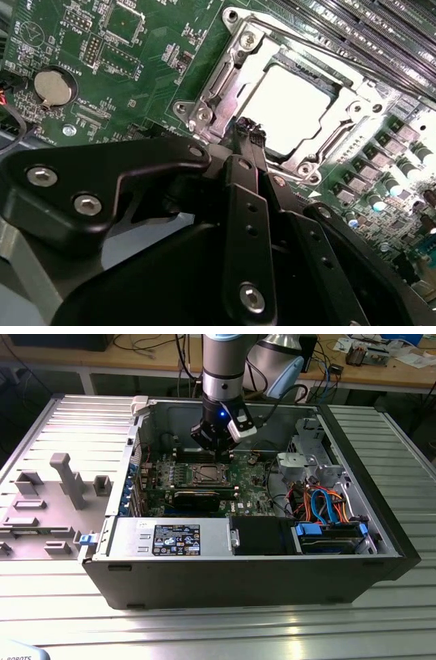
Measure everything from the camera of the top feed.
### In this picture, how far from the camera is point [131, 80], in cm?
17.4

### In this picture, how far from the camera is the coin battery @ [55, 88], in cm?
17.2

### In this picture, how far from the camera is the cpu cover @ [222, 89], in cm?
16.8

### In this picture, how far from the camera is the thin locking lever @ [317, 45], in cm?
16.0

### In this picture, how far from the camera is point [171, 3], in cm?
15.3

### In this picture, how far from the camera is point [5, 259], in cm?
7.6

